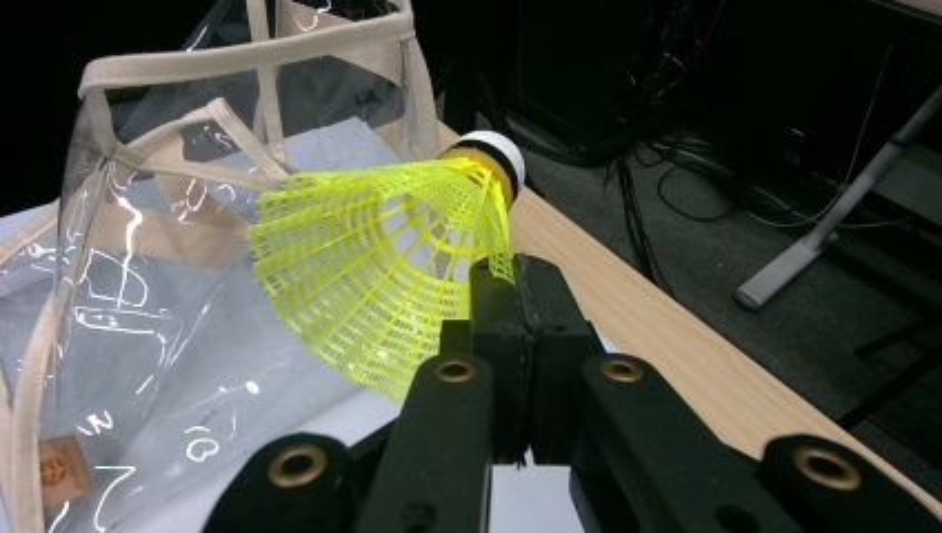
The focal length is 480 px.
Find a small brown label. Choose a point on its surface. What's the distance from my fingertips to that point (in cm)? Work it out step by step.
Where the fingertips would meet: pixel (508, 294), depth ≈ 11.2 cm
Small brown label: pixel (58, 471), depth ≈ 23.4 cm
Forward = object depth - fingertip depth = 23.4 - 11.2 = 12.2 cm
Right of the fingertips ≈ -20.9 cm
Down from the fingertips ≈ 9.4 cm
Distance = √(forward² + right² + down²) = √(12.2² + (-20.9)² + 9.4²) = 26.0 cm
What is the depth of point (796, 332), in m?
1.236
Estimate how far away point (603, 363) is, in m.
0.073
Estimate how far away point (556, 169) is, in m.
1.630
